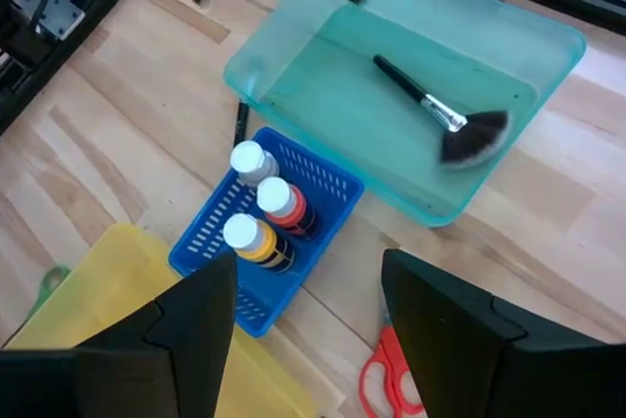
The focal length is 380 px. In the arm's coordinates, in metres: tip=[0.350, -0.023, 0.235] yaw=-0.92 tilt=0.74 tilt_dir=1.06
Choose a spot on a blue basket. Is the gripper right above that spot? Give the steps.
Blue basket: pixel (313, 187)
Going straight down, the gripper lands at: (389, 309)
Gap right in the picture ~ -0.063 m
Gap up in the picture ~ 0.117 m
Picture right, in the arm's axes = (cos(yaw), sin(yaw)) = (cos(-0.92), sin(-0.92)) = (0.606, -0.796)
Picture up, in the arm's axes = (-sin(yaw), cos(yaw)) = (0.796, 0.606)
Move = gap right * picture right + gap up * picture up = -0.063 * (0.606, -0.796) + 0.117 * (0.796, 0.606) = (0.055, 0.121) m
New position = tip + move = (0.350, -0.023) + (0.055, 0.121) = (0.405, 0.098) m
Length of the move = sqrt(0.055**2 + 0.121**2) = 0.133 m
Lined up (within 0.02 m)? 0.133 >= 0.02, so no
